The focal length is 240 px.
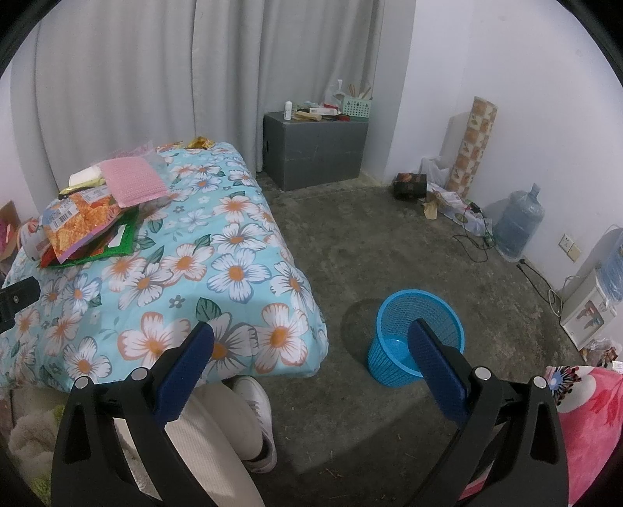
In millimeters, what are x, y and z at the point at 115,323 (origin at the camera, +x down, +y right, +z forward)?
(64, -193, 174)

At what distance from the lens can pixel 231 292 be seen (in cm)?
23.1

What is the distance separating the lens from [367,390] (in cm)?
61.8

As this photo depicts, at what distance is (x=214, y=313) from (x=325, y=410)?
0.535 metres

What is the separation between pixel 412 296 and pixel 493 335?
537 millimetres

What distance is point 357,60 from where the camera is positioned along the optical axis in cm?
118.9

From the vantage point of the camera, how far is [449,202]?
127.0 centimetres

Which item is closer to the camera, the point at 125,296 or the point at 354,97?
the point at 125,296

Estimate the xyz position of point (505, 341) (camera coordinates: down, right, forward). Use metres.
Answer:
(0.349, 0.829, 0.716)

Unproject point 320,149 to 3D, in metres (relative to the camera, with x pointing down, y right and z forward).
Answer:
(-0.613, 0.063, 1.258)

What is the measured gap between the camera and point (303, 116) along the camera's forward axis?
115.4cm

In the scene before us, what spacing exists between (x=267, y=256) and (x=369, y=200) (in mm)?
1210

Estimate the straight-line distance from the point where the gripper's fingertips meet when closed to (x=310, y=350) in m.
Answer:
0.108

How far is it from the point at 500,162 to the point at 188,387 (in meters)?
1.764

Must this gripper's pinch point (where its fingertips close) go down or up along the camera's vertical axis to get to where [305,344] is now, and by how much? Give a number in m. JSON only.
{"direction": "down", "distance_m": 0.047}

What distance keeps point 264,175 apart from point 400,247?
97.3 cm

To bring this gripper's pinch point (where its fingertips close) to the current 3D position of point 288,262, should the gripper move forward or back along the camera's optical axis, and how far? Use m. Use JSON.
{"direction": "forward", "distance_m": 0.154}

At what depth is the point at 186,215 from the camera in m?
0.315

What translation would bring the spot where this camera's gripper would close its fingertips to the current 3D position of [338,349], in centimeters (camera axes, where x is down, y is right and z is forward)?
(24.8, 8.9, 58.4)

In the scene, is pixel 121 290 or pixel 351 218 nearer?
pixel 121 290

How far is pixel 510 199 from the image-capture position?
1057 millimetres

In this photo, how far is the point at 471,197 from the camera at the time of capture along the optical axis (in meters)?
1.375

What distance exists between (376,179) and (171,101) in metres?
1.359

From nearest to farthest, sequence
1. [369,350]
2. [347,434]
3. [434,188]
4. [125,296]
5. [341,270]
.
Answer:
1. [125,296]
2. [347,434]
3. [369,350]
4. [341,270]
5. [434,188]

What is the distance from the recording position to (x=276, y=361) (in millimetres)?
212

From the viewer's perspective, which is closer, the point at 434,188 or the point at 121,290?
the point at 121,290

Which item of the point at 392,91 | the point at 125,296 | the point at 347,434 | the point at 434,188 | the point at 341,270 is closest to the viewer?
the point at 125,296
